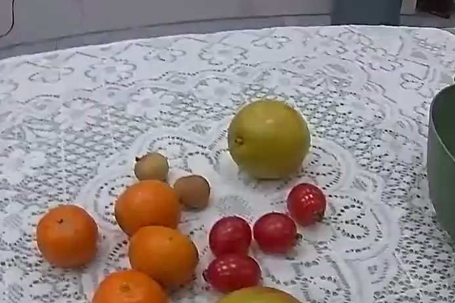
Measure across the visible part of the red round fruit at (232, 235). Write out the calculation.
Physical span ≈ 3.0 cm
Edges: (208, 237), (251, 234)
Span in pixels = √((251 - 208)² + (237 - 234)²) = 43 px
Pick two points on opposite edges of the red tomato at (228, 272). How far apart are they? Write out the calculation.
Physical span ≈ 3.6 cm
Edges: (204, 279), (258, 265)
Span in pixels = √((258 - 204)² + (279 - 265)²) = 56 px
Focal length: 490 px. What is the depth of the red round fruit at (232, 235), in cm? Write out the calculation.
Distance from the camera = focal length · physical span / span in pixels = 490 · 3.0 / 43 = 34.2 cm
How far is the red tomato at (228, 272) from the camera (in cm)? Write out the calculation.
Distance from the camera = focal length · physical span / span in pixels = 490 · 3.6 / 56 = 31.5 cm
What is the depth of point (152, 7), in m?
1.564
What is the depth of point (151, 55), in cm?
57.7
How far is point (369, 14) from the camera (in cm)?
148.1
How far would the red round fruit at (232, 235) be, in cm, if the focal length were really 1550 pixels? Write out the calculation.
Distance from the camera = focal length · physical span / span in pixels = 1550 · 3.0 / 43 = 108.1 cm
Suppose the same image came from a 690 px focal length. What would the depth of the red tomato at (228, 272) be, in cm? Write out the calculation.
Distance from the camera = focal length · physical span / span in pixels = 690 · 3.6 / 56 = 44.4 cm
